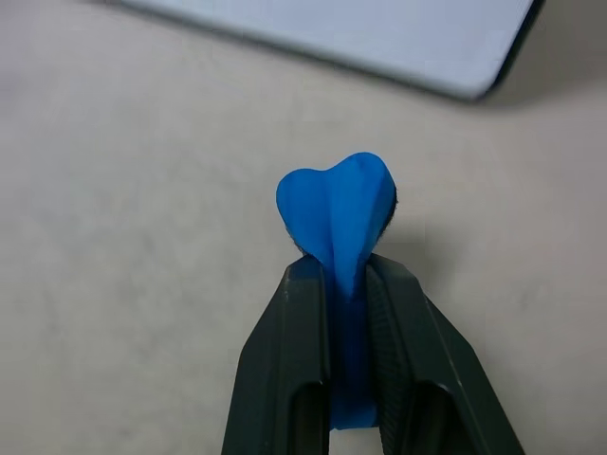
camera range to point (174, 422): 12.3 cm
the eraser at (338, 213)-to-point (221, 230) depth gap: 5.8 cm
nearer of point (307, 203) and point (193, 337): Point (307, 203)
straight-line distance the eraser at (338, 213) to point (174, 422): 9.0 cm
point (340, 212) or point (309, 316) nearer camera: Point (309, 316)
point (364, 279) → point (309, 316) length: 2.2 cm
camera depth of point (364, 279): 8.5 cm
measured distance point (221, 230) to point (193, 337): 4.3 cm
